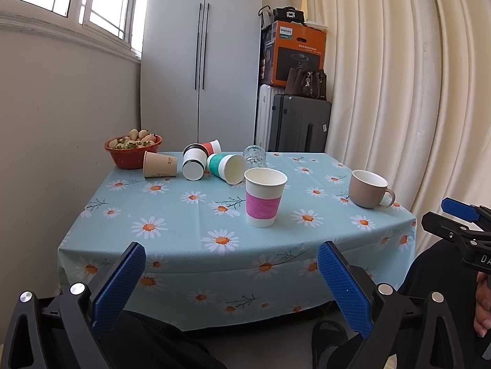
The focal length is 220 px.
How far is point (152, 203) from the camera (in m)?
0.437
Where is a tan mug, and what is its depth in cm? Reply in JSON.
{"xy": [368, 187], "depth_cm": 42.5}
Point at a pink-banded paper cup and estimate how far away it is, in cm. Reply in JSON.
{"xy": [265, 206], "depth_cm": 36.1}
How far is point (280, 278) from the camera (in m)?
0.370
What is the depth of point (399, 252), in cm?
43.2
